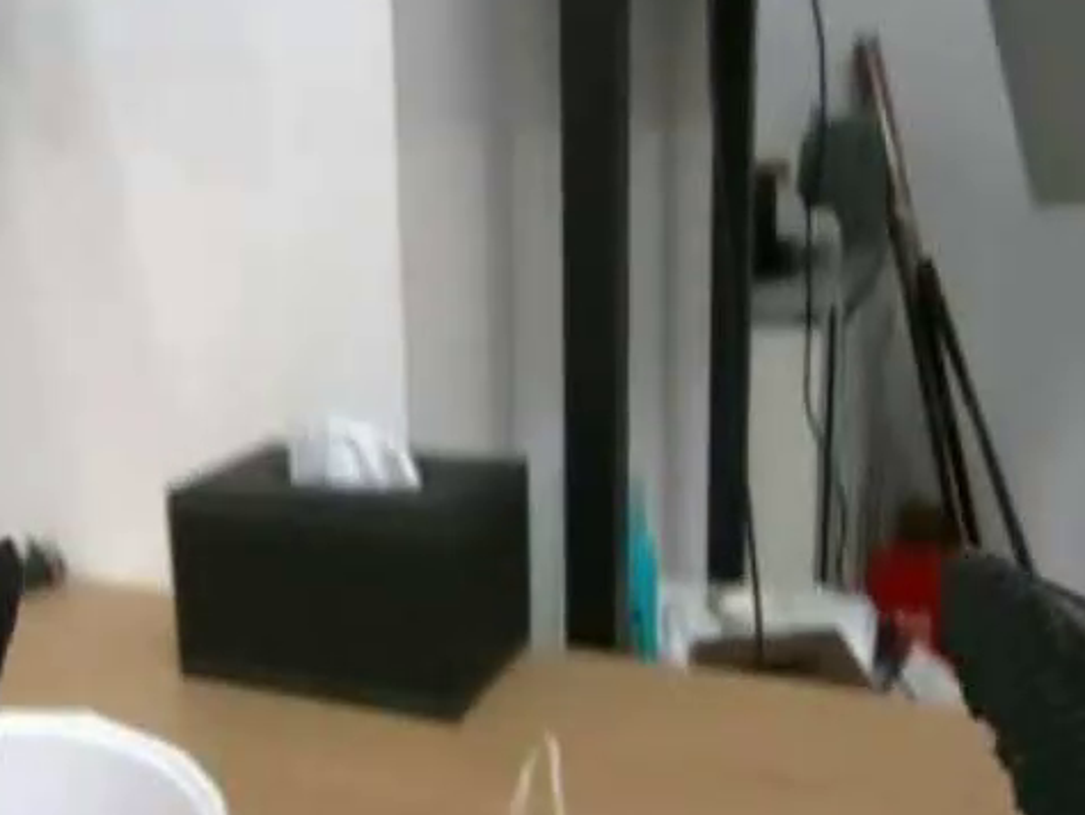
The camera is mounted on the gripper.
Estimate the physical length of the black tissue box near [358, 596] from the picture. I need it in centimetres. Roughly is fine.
close to 23 centimetres
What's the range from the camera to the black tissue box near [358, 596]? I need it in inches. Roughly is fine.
Around 26 inches.
